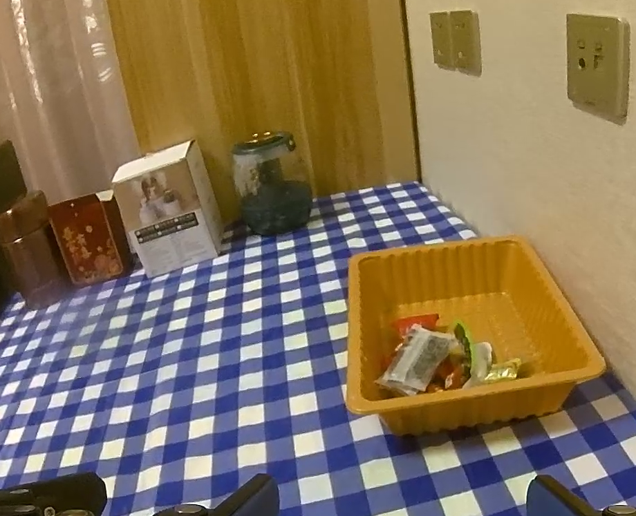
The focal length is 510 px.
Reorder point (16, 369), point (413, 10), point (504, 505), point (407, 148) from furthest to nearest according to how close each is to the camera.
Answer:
point (407, 148)
point (413, 10)
point (16, 369)
point (504, 505)

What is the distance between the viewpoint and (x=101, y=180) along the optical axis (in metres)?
1.769

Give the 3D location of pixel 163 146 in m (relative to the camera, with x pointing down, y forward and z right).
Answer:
(-0.212, 0.912, -0.285)

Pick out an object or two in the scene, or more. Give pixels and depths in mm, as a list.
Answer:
- orange plastic tray (564, 311): 444 mm

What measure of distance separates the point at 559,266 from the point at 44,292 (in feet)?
2.744

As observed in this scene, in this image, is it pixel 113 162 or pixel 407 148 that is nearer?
pixel 407 148

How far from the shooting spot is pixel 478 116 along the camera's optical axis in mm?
670

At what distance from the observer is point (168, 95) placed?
877 millimetres

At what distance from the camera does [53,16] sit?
4.865 ft

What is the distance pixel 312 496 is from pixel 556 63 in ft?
1.514

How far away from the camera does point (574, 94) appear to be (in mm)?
420

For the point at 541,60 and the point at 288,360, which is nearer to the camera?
the point at 541,60

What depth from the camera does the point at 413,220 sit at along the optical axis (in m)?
0.842

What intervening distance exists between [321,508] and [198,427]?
178 millimetres

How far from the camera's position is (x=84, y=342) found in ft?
2.374

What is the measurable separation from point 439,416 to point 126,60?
793 millimetres

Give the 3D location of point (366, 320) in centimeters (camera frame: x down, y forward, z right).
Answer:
(6.3, 52.0, 4.8)

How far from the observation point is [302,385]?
20.90 inches
